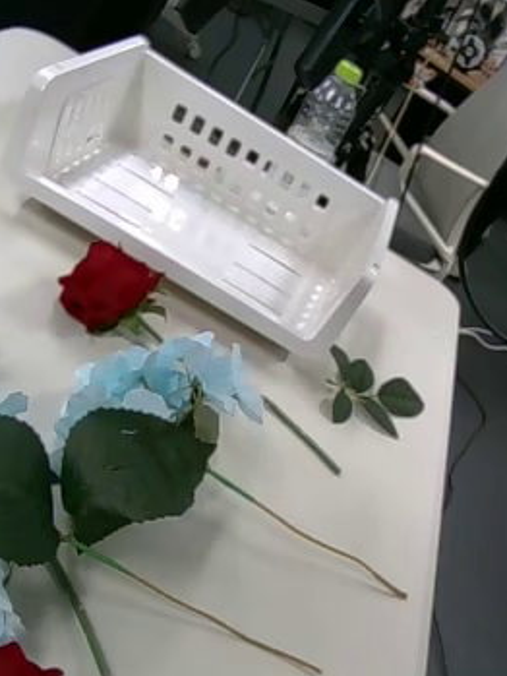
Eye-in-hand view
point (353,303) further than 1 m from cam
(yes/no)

No

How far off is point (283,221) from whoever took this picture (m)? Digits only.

0.976

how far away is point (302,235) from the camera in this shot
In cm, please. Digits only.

97.6

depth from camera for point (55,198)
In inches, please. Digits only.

30.0

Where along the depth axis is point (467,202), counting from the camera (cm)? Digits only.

193.3

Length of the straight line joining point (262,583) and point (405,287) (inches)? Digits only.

24.5

